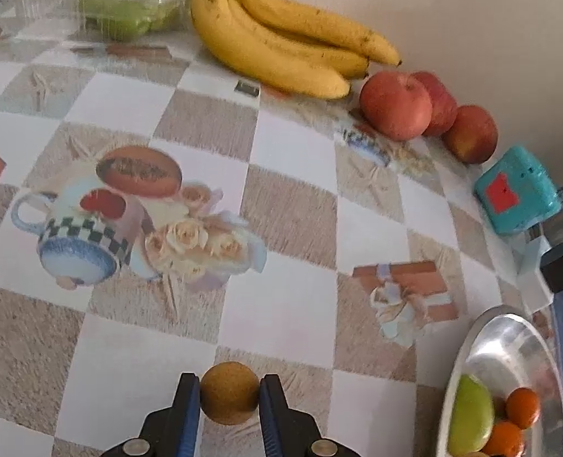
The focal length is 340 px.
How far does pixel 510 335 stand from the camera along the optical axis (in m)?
0.234

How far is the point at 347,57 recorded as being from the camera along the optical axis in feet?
1.039

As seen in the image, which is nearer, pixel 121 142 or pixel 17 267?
pixel 17 267

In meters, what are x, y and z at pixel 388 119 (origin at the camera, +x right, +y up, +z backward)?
(0.104, 0.107, -0.304)

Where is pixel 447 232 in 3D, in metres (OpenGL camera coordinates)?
(0.153, 0.002, -0.286)

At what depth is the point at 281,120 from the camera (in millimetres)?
265

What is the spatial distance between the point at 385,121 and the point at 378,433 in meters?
0.265

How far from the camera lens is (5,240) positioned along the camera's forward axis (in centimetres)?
13.5

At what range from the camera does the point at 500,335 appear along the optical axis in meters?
0.230

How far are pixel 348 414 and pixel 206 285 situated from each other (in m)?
0.104

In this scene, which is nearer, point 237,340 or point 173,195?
point 237,340

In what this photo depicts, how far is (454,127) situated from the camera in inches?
14.81

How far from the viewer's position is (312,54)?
304 mm

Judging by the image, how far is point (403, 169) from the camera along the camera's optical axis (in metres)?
0.306

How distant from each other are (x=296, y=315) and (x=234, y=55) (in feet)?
0.738

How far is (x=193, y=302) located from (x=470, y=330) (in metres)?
0.174

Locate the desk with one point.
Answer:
(43, 325)

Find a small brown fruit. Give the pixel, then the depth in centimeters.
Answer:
[229,394], 11.2 centimeters

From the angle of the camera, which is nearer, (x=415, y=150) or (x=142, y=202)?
(x=142, y=202)
